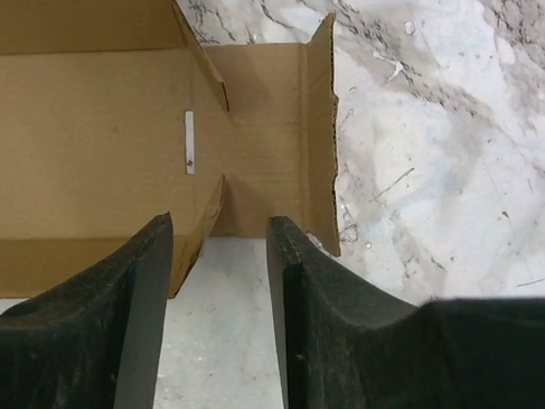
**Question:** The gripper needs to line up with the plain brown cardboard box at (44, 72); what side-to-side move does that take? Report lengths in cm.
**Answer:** Probably 8.4 cm left.

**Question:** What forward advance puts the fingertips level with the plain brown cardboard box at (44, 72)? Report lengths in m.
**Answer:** About 0.088 m along the axis.

